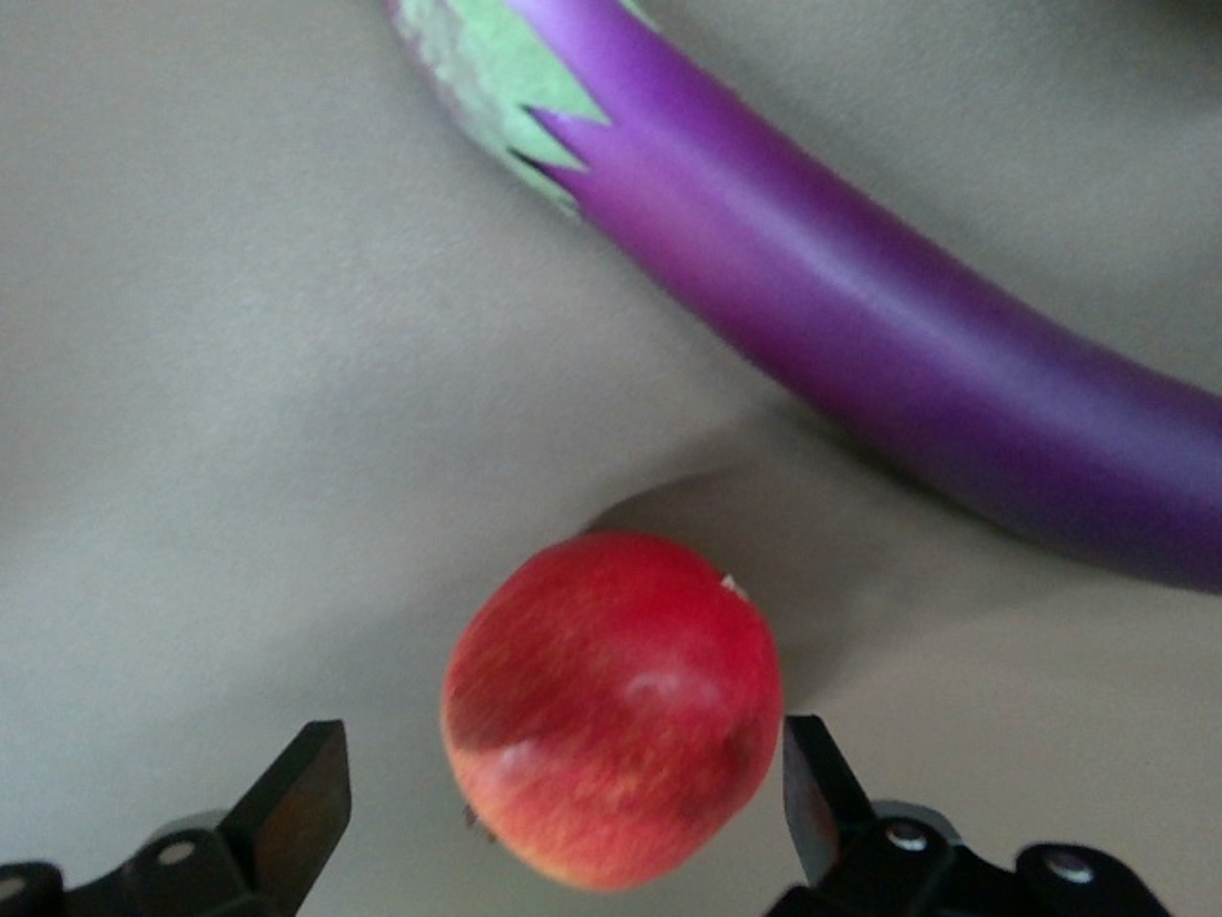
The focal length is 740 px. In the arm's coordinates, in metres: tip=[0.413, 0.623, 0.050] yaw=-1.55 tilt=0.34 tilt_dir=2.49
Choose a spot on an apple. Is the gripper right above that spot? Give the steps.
Apple: pixel (615, 709)
Where the gripper would land: (567, 730)
Offset right in the picture ≈ 0.013 m
Offset up in the picture ≈ 0.019 m
Picture right, in the arm's axes = (cos(yaw), sin(yaw)) = (cos(-1.55), sin(-1.55)) = (0.021, -1.000)
Picture up, in the arm's axes = (-sin(yaw), cos(yaw)) = (1.000, 0.021)
Move = offset right × picture right + offset up × picture up = 0.013 × (0.021, -1.000) + 0.019 × (1.000, 0.021) = (0.019, -0.013) m
New position = tip + move = (0.413, 0.623) + (0.019, -0.013) = (0.432, 0.610) m
Length of the move = √(0.019² + (-0.013)²) = 0.023 m
Lined up (within 0.02 m)? 0.023 ≥ 0.02, so no
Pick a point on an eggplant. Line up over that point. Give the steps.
Eggplant: pixel (877, 323)
Where the gripper would land: (567, 730)
Offset right in the picture ≈ 0.056 m
Offset up in the picture ≈ 0.090 m
Picture right, in the arm's axes = (cos(yaw), sin(yaw)) = (cos(-1.55), sin(-1.55)) = (0.021, -1.000)
Picture up, in the arm's axes = (-sin(yaw), cos(yaw)) = (1.000, 0.021)
Move = offset right × picture right + offset up × picture up = 0.056 × (0.021, -1.000) + 0.090 × (1.000, 0.021) = (0.091, -0.054) m
New position = tip + move = (0.413, 0.623) + (0.091, -0.054) = (0.504, 0.569) m
Length of the move = √(0.091² + (-0.054)²) = 0.106 m
Lined up to begin with (within 0.02 m)? 0.106 ≥ 0.02, so no
